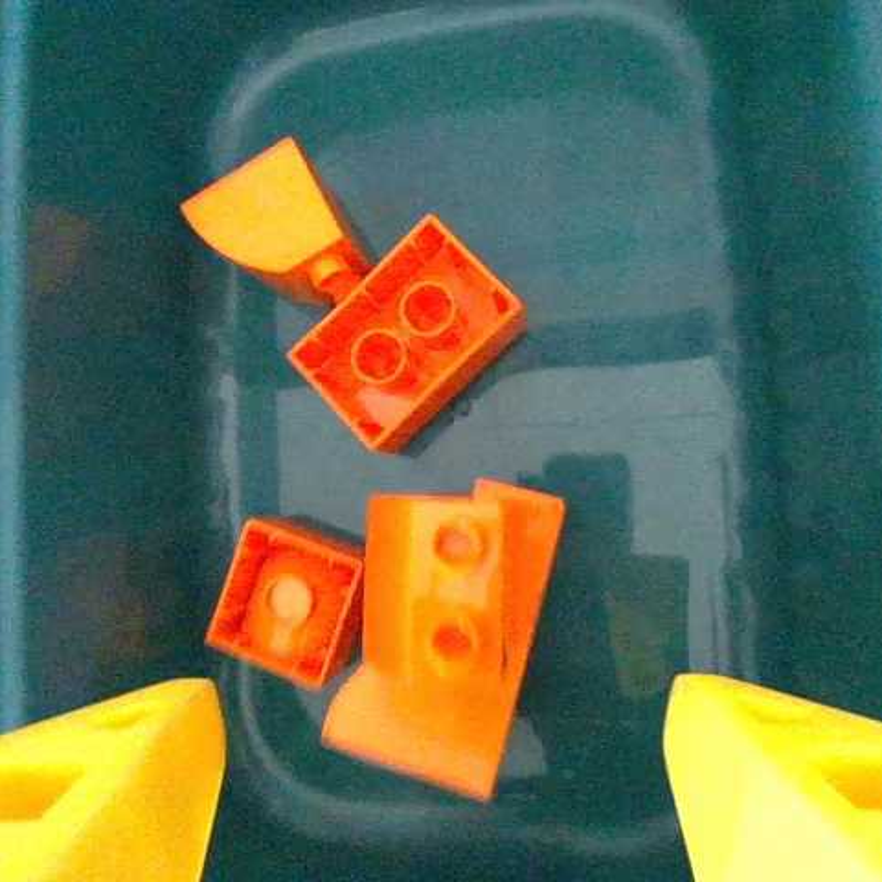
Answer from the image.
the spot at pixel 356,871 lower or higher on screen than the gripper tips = Lower.
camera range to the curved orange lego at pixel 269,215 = 167mm.
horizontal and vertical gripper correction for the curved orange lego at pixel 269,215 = 40mm to the left; 46mm up.
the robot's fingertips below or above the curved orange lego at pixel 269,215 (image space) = Below.
